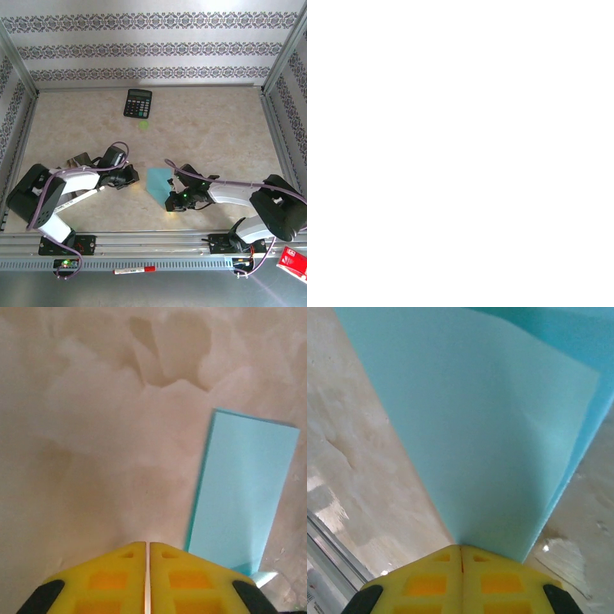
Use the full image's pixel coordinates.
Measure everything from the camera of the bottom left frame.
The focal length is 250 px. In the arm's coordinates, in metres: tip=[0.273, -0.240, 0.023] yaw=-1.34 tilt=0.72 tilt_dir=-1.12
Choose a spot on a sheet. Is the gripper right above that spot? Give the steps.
Sheet: at (243, 492)
Going straight down, the gripper lands at: (130, 540)
Error right in the picture ≈ 0.082 m
Error up in the picture ≈ -0.002 m
Picture right, in the arm's axes = (cos(yaw), sin(yaw)) = (cos(-1.34), sin(-1.34)) = (0.229, -0.973)
Picture up, in the arm's axes = (-sin(yaw), cos(yaw)) = (0.973, 0.229)
Move = error right × picture right + error up × picture up = 0.082 × (0.229, -0.973) + (-0.002) × (0.973, 0.229) = (0.017, -0.080) m
Target = tip + move = (0.273, -0.240) + (0.017, -0.080) = (0.290, -0.320) m
Length of the move = √(0.017² + (-0.080)²) = 0.082 m
Lined up (within 0.02 m)? 0.082 ≥ 0.02, so no
